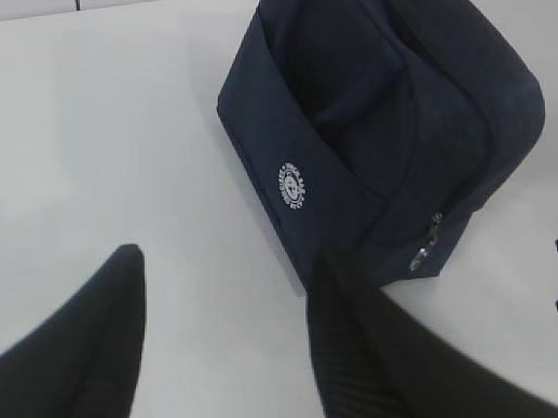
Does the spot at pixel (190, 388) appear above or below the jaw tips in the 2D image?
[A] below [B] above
[A]
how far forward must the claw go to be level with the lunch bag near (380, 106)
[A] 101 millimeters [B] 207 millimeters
[B]
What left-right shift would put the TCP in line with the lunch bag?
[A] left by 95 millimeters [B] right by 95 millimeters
[B]
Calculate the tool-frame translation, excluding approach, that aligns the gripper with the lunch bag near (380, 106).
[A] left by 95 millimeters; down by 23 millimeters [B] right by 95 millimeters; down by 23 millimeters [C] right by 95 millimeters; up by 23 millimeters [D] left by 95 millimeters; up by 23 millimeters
[B]
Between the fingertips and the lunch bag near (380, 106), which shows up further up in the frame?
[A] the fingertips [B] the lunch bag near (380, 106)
[B]
